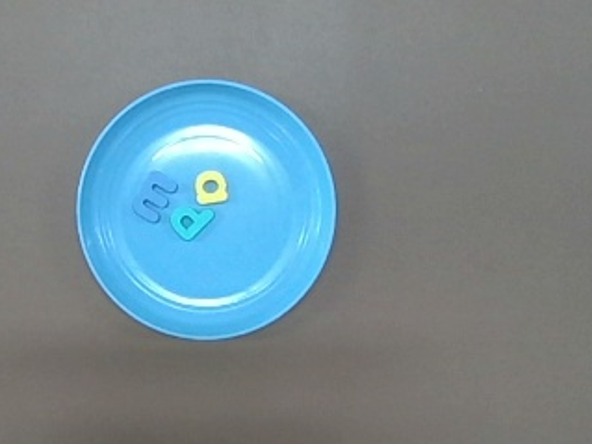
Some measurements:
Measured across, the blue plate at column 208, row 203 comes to 20 centimetres.
